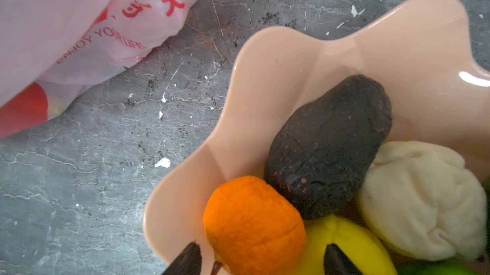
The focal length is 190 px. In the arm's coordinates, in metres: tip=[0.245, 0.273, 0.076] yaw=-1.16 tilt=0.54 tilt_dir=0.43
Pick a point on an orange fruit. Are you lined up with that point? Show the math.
Orange fruit: at (253, 231)
Going straight down, the gripper lands at: (261, 252)
Offset right in the image ≈ -0.002 m
Offset up in the image ≈ 0.012 m
Image right, in the arm's axes = (cos(yaw), sin(yaw)) = (cos(-1.16), sin(-1.16)) = (0.399, -0.917)
Image up, in the arm's axes = (-sin(yaw), cos(yaw)) = (0.917, 0.399)
Move = offset right × image right + offset up × image up = -0.002 × (0.399, -0.917) + 0.012 × (0.917, 0.399) = (0.010, 0.007) m
Target = tip + move = (0.245, 0.273) + (0.010, 0.007) = (0.255, 0.280) m
Distance to move = √(0.010² + 0.007²) = 0.012 m
Lined up (within 0.02 m)? 0.012 < 0.02, so yes
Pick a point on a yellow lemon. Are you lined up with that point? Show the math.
Yellow lemon: at (357, 255)
Going straight down, the gripper lands at: (261, 252)
Offset right in the image ≈ 0.051 m
Offset up in the image ≈ -0.006 m
Image right, in the arm's axes = (cos(yaw), sin(yaw)) = (cos(-1.16), sin(-1.16)) = (0.399, -0.917)
Image up, in the arm's axes = (-sin(yaw), cos(yaw)) = (0.917, 0.399)
Move = offset right × image right + offset up × image up = 0.051 × (0.399, -0.917) + (-0.006) × (0.917, 0.399) = (0.015, -0.049) m
Target = tip + move = (0.245, 0.273) + (0.015, -0.049) = (0.260, 0.224) m
Distance to move = √(0.015² + (-0.049)²) = 0.051 m
Lined up (within 0.02 m)? 0.051 ≥ 0.02, so no
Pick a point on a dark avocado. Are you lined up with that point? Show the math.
Dark avocado: at (328, 148)
Going straight down, the gripper lands at: (261, 252)
Offset right in the image ≈ 0.036 m
Offset up in the image ≈ 0.048 m
Image right, in the arm's axes = (cos(yaw), sin(yaw)) = (cos(-1.16), sin(-1.16)) = (0.399, -0.917)
Image up, in the arm's axes = (-sin(yaw), cos(yaw)) = (0.917, 0.399)
Move = offset right × image right + offset up × image up = 0.036 × (0.399, -0.917) + 0.048 × (0.917, 0.399) = (0.058, -0.014) m
Target = tip + move = (0.245, 0.273) + (0.058, -0.014) = (0.303, 0.259) m
Distance to move = √(0.058² + (-0.014)²) = 0.060 m
Lined up (within 0.02 m)? 0.060 ≥ 0.02, so no
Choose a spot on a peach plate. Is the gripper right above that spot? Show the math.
Peach plate: at (328, 59)
Going straight down, the gripper lands at: (261, 252)
Offset right in the image ≈ 0.042 m
Offset up in the image ≈ 0.099 m
Image right, in the arm's axes = (cos(yaw), sin(yaw)) = (cos(-1.16), sin(-1.16)) = (0.399, -0.917)
Image up, in the arm's axes = (-sin(yaw), cos(yaw)) = (0.917, 0.399)
Move = offset right × image right + offset up × image up = 0.042 × (0.399, -0.917) + 0.099 × (0.917, 0.399) = (0.108, 0.001) m
Target = tip + move = (0.245, 0.273) + (0.108, 0.001) = (0.353, 0.274) m
Distance to move = √(0.108² + 0.001²) = 0.108 m
Lined up (within 0.02 m)? 0.108 ≥ 0.02, so no
